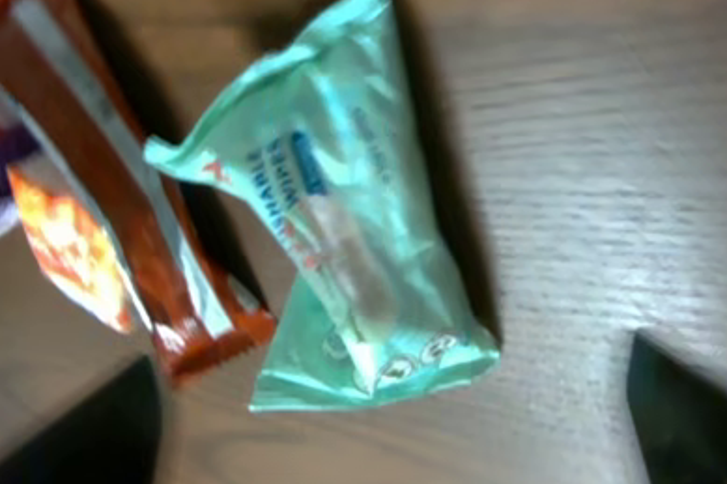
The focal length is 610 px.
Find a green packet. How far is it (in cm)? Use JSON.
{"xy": [299, 144], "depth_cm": 15.9}
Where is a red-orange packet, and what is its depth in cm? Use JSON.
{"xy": [17, 36], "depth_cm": 21.0}
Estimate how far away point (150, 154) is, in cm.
17.6
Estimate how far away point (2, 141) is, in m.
0.248
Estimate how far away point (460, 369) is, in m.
0.191
